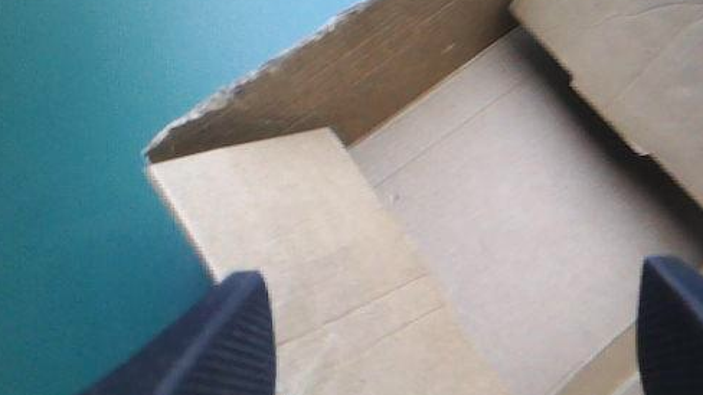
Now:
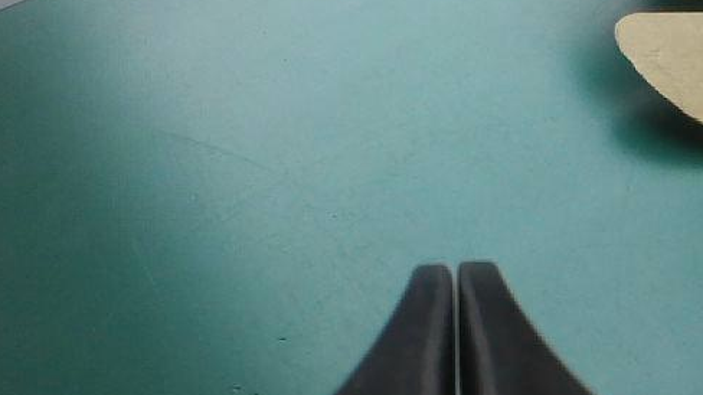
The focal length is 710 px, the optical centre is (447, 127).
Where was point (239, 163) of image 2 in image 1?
hidden
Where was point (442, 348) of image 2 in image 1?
on the gripper
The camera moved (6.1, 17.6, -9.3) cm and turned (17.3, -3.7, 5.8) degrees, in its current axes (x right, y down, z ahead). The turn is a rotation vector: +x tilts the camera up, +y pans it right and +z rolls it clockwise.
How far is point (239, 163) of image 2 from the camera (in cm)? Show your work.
Same point in image 1: hidden, so can't triangulate
Depth by eye ~ 45.2 cm
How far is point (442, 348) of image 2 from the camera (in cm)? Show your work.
Same point in image 1: it moves with the camera, so can't triangulate
Depth by eye ~ 9.2 cm
